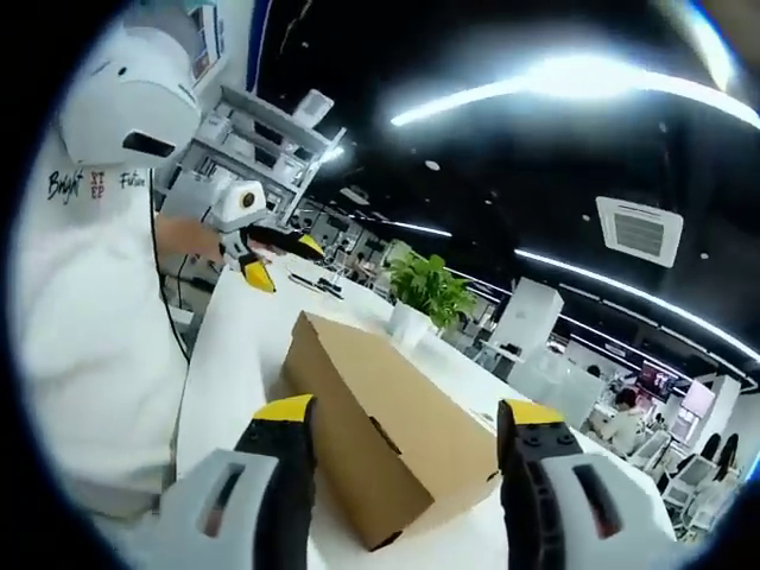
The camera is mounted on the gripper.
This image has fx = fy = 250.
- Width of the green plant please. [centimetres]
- Just about 18 cm.
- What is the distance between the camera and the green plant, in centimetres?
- 84 cm or so.
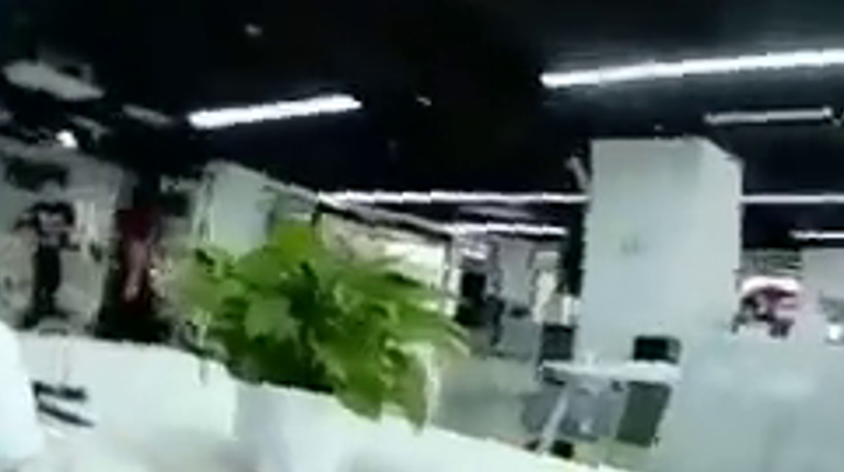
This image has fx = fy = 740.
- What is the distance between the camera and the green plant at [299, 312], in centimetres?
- 86 cm or so.
